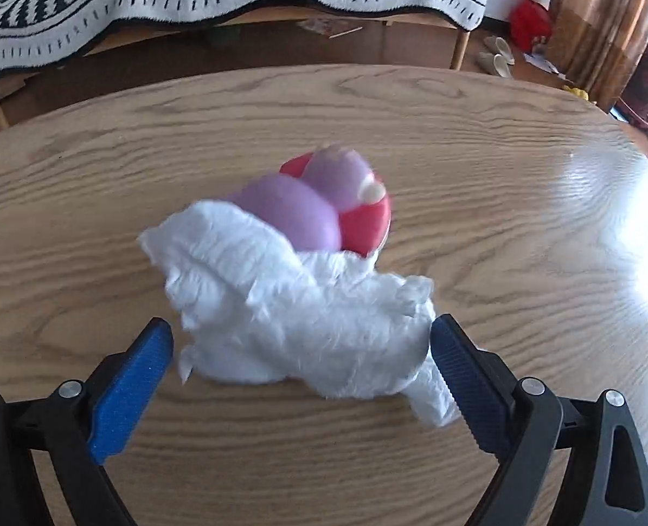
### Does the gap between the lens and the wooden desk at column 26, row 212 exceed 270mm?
no

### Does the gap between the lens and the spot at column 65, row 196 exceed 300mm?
no

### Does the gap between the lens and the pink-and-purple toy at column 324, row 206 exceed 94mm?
yes

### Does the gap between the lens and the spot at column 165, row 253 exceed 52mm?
yes

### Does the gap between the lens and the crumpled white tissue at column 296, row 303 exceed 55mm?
yes

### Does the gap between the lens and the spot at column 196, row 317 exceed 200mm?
no

